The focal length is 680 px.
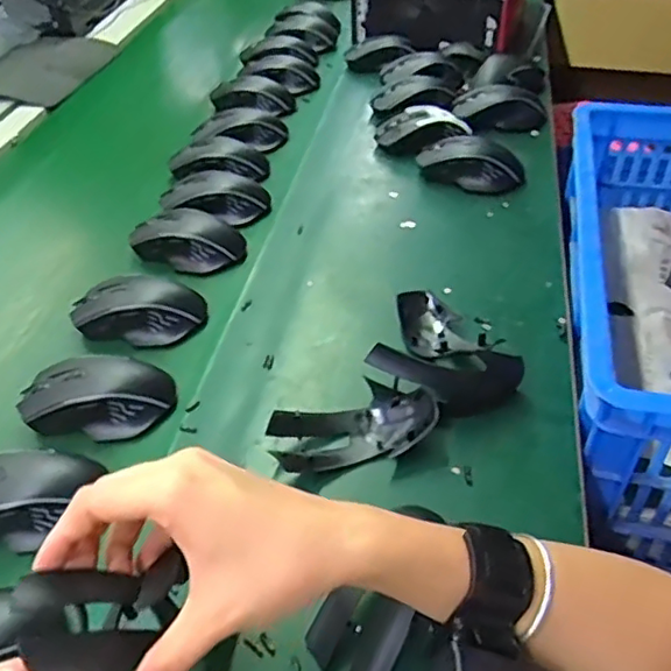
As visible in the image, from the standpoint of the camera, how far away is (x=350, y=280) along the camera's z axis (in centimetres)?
66.1

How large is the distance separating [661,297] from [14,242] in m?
0.730

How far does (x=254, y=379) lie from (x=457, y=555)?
10.83 inches

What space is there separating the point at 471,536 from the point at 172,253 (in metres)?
0.451

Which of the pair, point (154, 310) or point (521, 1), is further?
point (521, 1)

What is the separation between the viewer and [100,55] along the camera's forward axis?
1.076 metres

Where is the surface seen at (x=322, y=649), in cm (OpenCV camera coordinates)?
(-0.8, 18.0, 39.1)

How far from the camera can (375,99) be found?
35.48 inches

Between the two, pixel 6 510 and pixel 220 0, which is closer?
pixel 6 510

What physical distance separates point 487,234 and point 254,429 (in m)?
0.352

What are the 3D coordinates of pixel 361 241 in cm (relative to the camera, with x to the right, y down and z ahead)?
(2.8, -9.9, 72.1)

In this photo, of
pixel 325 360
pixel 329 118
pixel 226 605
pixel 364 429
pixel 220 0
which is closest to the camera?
pixel 226 605

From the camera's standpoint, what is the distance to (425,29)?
98.6cm

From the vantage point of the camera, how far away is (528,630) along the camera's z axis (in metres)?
0.339

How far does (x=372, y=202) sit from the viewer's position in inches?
30.39

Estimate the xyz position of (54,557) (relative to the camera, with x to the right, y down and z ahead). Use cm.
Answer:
(-12.4, 9.8, 30.1)

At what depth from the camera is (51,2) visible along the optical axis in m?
1.073

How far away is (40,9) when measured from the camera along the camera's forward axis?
42.62 inches

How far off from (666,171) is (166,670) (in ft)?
4.012

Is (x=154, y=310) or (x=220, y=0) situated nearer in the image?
(x=154, y=310)

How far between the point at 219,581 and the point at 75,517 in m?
0.070

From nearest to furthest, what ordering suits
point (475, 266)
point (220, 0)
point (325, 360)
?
point (325, 360)
point (475, 266)
point (220, 0)

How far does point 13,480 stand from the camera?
0.458m
